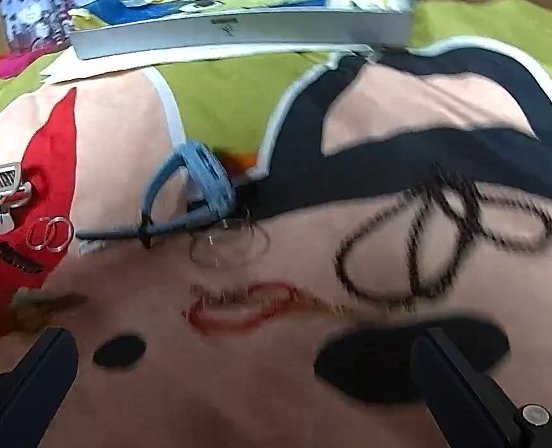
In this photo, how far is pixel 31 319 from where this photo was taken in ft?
0.675

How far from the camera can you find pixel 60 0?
102.5 cm

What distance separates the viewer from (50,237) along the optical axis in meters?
0.290

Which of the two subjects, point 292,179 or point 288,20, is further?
point 288,20

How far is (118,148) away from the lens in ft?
1.043

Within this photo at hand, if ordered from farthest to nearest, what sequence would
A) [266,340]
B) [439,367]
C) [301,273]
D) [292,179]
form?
1. [292,179]
2. [301,273]
3. [266,340]
4. [439,367]

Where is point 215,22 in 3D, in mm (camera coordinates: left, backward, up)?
(51, -317, 179)

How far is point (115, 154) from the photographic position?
317mm

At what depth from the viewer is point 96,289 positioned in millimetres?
228

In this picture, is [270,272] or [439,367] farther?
[270,272]

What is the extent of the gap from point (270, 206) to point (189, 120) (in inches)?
4.06

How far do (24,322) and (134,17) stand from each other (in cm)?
40.3

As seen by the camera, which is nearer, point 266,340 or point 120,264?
point 266,340

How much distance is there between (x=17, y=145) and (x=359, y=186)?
0.323 metres

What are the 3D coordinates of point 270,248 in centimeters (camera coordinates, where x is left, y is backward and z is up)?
(0.3, -25.7, -1.6)

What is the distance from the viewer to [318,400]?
17.0cm

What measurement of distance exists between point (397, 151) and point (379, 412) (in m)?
0.172

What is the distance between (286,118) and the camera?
0.289 metres

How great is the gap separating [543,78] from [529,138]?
8.2cm

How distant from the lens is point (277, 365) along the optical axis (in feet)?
0.615

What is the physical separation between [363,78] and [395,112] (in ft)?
0.136

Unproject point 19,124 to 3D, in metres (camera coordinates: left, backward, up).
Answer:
(0.262, -0.336, 0.103)

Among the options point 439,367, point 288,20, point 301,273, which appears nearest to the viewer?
point 439,367
